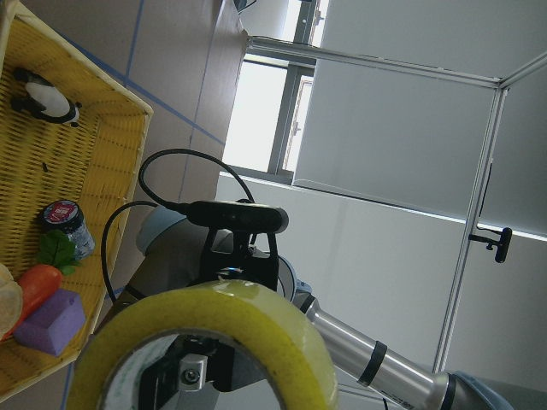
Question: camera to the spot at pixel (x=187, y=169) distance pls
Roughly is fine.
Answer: 43 inches

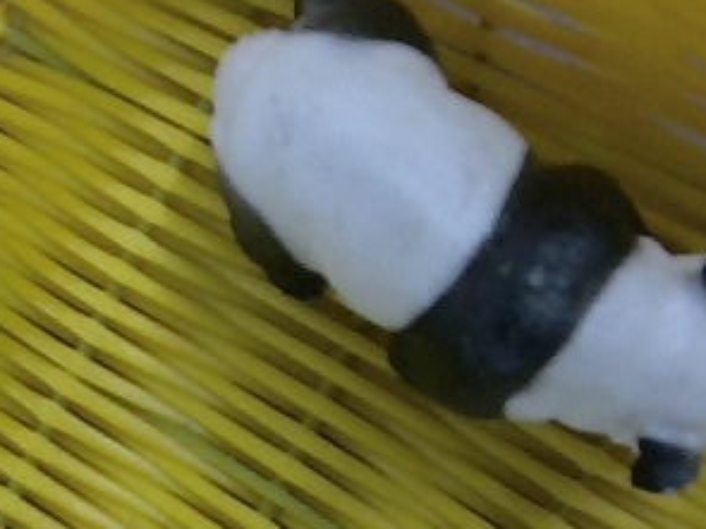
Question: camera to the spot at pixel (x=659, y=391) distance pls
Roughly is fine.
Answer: 5 inches

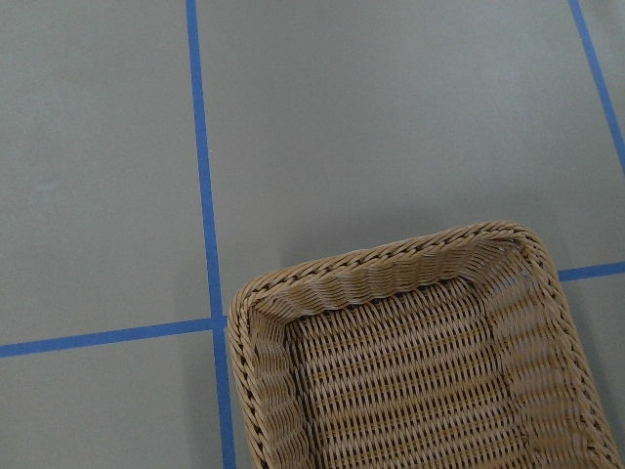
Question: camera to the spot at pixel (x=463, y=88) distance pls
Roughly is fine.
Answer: 18 inches

